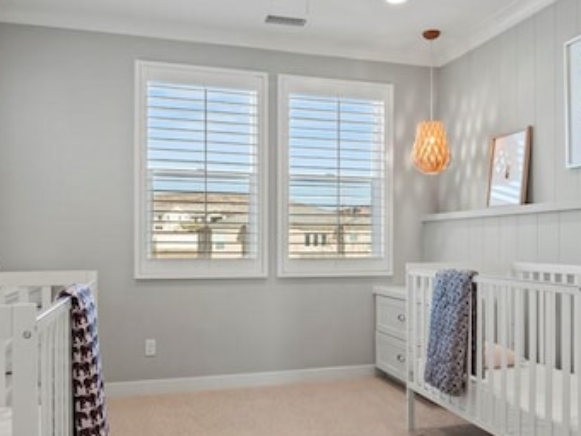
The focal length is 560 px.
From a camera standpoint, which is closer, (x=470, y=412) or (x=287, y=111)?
(x=470, y=412)

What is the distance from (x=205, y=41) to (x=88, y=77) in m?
0.82

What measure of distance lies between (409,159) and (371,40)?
917 millimetres

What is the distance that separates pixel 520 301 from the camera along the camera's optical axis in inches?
83.6

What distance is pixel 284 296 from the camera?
3.99 metres

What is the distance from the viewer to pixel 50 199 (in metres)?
3.60

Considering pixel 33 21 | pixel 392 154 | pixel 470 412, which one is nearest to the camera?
pixel 470 412

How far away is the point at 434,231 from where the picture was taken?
4214 millimetres

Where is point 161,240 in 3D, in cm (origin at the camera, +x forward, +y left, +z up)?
(380, 87, -16)

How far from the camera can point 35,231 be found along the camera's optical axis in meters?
3.56

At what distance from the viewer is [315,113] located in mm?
4127

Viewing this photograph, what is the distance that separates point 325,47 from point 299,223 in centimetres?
129

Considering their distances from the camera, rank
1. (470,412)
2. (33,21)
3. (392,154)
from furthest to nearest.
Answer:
(392,154)
(33,21)
(470,412)

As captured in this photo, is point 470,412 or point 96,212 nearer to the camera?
point 470,412

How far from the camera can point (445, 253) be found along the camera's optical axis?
408 centimetres

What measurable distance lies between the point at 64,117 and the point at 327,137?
1.79 metres

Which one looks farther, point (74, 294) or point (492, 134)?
point (492, 134)

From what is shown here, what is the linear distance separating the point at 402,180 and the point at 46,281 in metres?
2.71

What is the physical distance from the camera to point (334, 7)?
3531 mm

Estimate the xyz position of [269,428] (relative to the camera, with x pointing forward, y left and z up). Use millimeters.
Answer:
(2983, 115, -1156)

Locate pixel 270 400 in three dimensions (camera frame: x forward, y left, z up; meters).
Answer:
(3.50, 0.12, -1.17)

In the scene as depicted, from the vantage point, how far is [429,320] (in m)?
2.71

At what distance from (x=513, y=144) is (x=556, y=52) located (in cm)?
57
